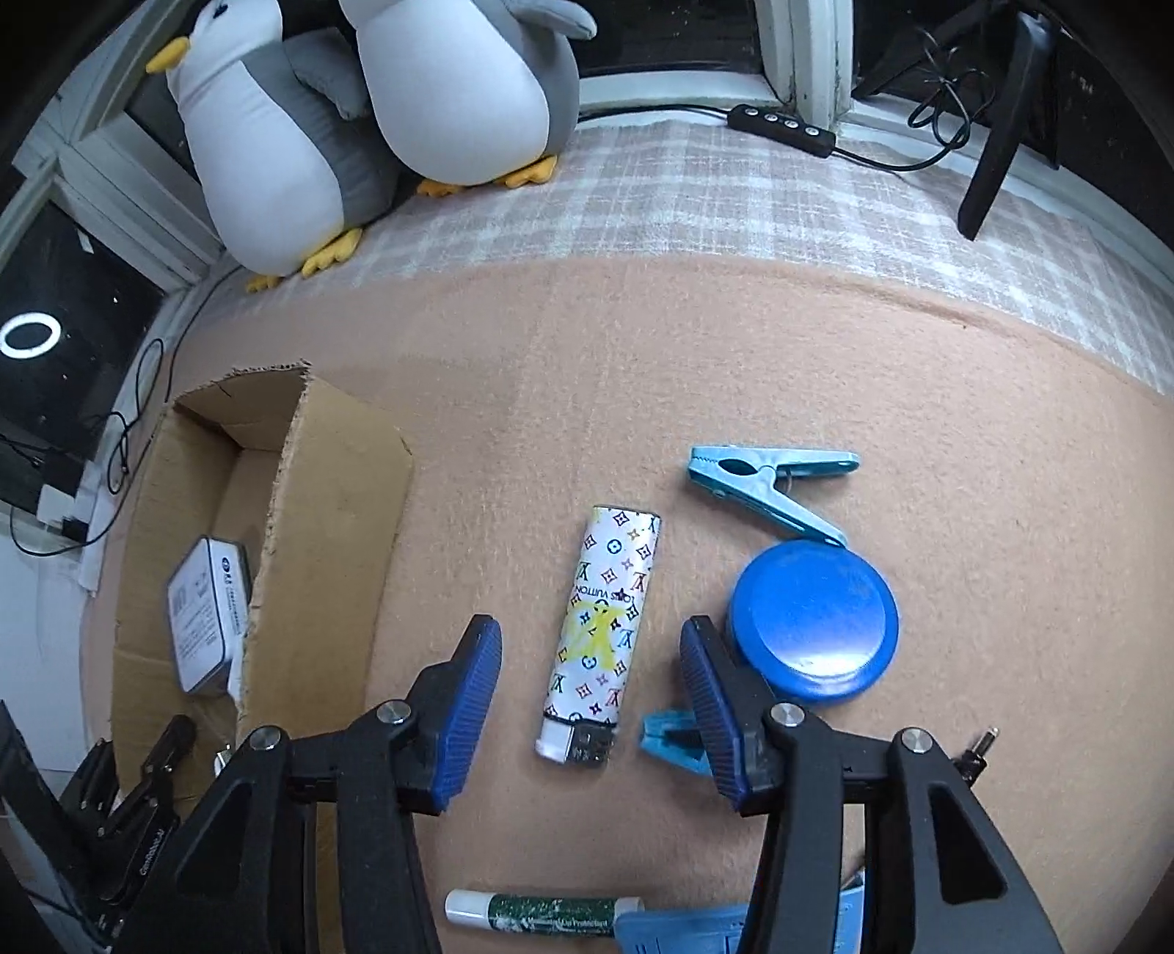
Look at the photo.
Using depth, how far is the patterned white tube at (x=593, y=660) from the round blue disc at (x=813, y=614) (cm)? roughly 6.4 centimeters
Planning a pinch grasp: is the patterned white tube narrower than the 1 centimeter finger gap? True or false? False
What's the camera's distance to the round blue disc (cm)? The round blue disc sits about 10.5 centimeters away.
